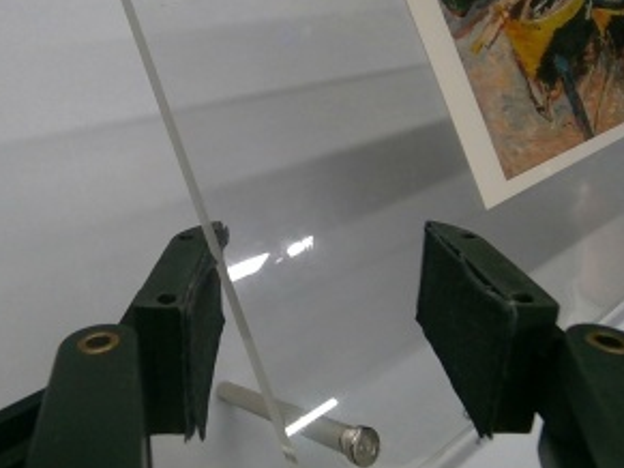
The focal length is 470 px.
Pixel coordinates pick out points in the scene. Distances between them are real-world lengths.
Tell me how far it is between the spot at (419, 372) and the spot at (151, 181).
0.134 meters
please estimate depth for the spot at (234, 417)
0.141 meters
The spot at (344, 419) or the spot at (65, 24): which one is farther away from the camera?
the spot at (65, 24)
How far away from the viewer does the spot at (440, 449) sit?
0.159 meters
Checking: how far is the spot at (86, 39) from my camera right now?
0.251 meters
